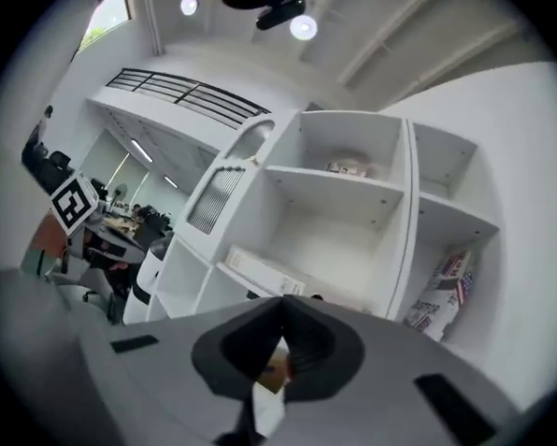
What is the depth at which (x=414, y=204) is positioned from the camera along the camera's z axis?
8.68 inches

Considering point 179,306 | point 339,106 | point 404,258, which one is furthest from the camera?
point 339,106

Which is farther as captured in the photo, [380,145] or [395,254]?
[380,145]

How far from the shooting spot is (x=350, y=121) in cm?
42.0

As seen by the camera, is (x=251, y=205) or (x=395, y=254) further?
(x=251, y=205)

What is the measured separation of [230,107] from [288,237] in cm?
277.1

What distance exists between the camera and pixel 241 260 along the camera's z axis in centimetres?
32.4

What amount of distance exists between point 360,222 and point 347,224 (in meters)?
0.051

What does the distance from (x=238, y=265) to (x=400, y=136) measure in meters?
0.622

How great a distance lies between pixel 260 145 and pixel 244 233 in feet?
1.045

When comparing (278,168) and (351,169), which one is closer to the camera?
(278,168)

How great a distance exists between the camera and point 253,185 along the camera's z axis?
407 millimetres

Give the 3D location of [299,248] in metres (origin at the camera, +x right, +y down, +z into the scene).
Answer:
(0.079, 0.095, 0.522)

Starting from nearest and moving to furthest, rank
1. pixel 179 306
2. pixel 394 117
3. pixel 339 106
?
1. pixel 394 117
2. pixel 179 306
3. pixel 339 106

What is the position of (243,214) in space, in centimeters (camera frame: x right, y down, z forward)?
(-10.1, -2.4, 40.2)

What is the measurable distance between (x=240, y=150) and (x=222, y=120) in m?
2.304

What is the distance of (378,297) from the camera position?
232 millimetres

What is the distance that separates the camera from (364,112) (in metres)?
0.369

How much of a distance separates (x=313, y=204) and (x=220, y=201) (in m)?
0.316

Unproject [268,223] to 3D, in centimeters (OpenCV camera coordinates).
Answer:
(-3.5, 0.0, 50.7)

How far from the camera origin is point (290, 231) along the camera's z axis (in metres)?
0.562

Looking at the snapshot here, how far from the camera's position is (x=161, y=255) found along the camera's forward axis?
0.900m

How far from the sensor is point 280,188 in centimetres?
48.6
